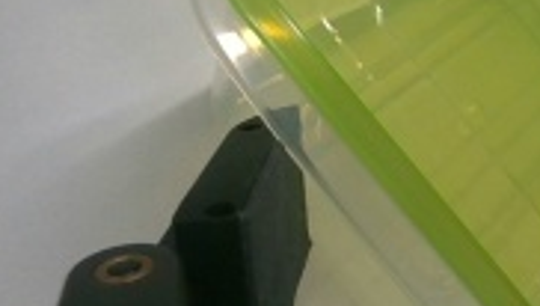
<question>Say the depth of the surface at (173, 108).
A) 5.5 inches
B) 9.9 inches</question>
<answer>A) 5.5 inches</answer>
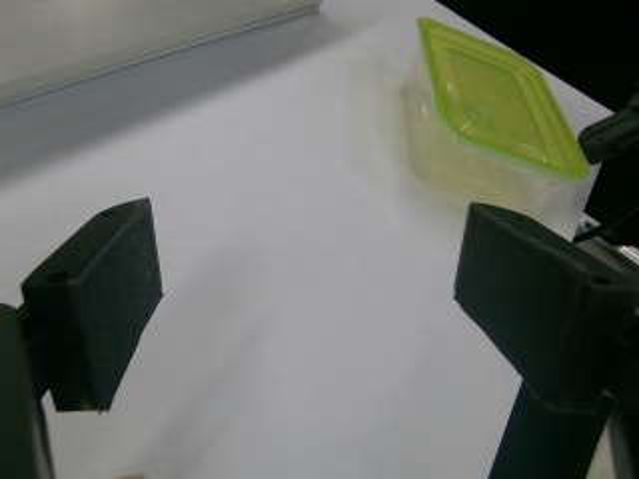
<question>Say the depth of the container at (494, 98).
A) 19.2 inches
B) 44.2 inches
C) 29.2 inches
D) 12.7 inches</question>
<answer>D) 12.7 inches</answer>
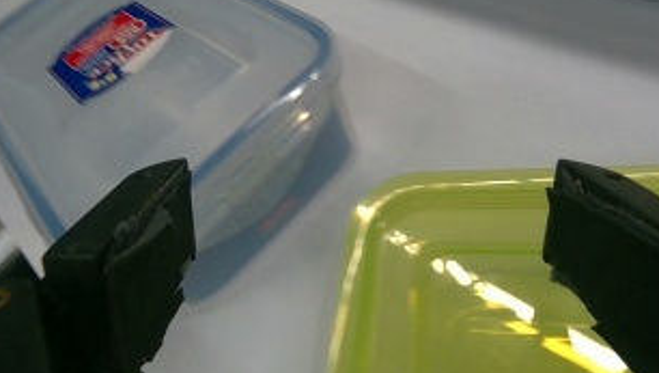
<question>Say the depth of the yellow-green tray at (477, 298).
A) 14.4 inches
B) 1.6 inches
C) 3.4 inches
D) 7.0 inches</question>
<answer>D) 7.0 inches</answer>
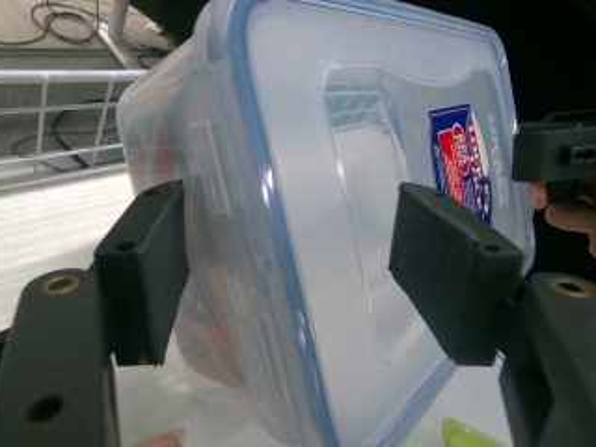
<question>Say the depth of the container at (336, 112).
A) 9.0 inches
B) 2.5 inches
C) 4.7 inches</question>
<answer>C) 4.7 inches</answer>
